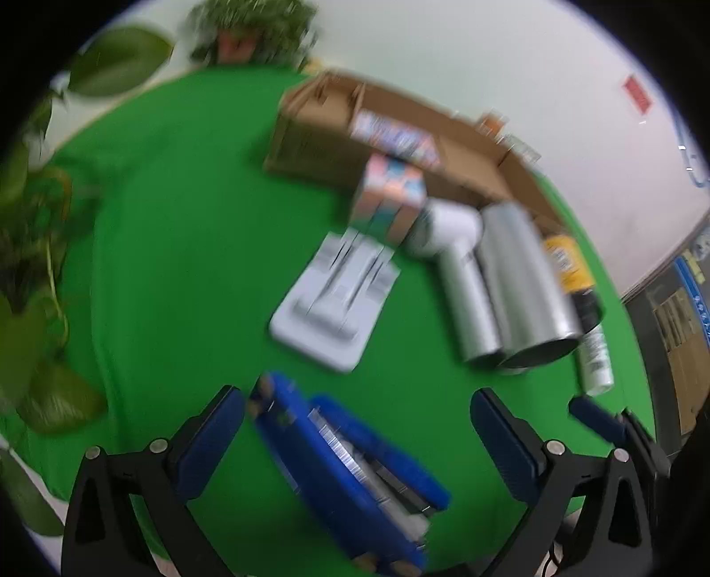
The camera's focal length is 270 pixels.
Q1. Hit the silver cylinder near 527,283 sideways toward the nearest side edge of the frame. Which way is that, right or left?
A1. right

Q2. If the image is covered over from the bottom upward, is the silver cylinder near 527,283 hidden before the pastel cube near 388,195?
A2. yes

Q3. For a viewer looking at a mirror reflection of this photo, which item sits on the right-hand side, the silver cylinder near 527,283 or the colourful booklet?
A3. the colourful booklet

